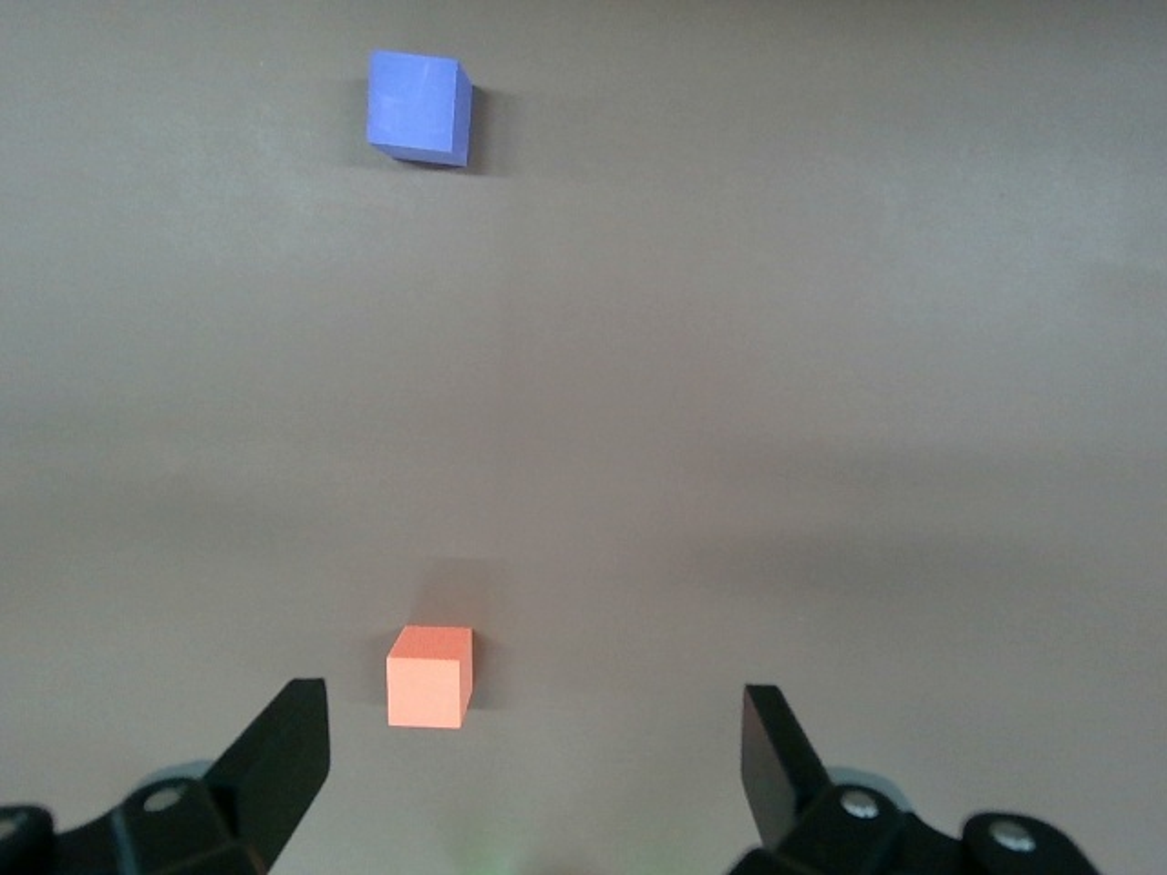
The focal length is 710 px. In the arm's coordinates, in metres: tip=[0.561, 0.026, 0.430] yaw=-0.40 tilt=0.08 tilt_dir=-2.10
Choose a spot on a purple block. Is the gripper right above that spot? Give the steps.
Purple block: at (418, 108)
Spot straight below the gripper: (574, 413)
Error right in the image ≈ -0.102 m
Error up in the image ≈ 0.224 m
Image right, in the arm's axes = (cos(yaw), sin(yaw)) = (cos(-0.40), sin(-0.40)) = (0.921, -0.389)
Image up, in the arm's axes = (-sin(yaw), cos(yaw)) = (0.389, 0.921)
Move = error right × image right + error up × image up = -0.102 × (0.921, -0.389) + 0.224 × (0.389, 0.921) = (-0.007, 0.246) m
New position = tip + move = (0.561, 0.026) + (-0.007, 0.246) = (0.554, 0.272) m
Length of the move = √((-0.007)² + 0.246²) = 0.246 m
Lined up (within 0.02 m)? 0.246 ≥ 0.02, so no
